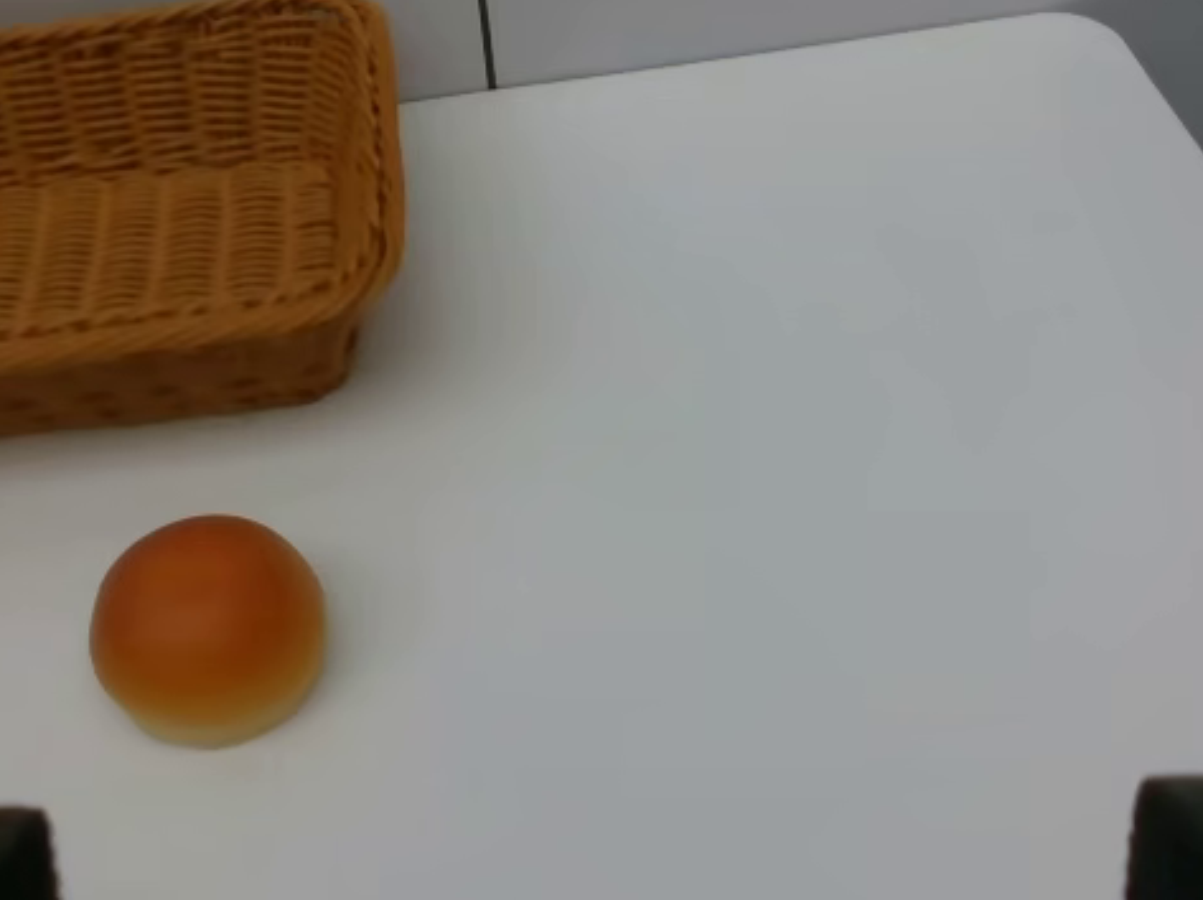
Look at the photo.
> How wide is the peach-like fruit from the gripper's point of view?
6.6 cm
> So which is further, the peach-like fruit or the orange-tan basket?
the orange-tan basket
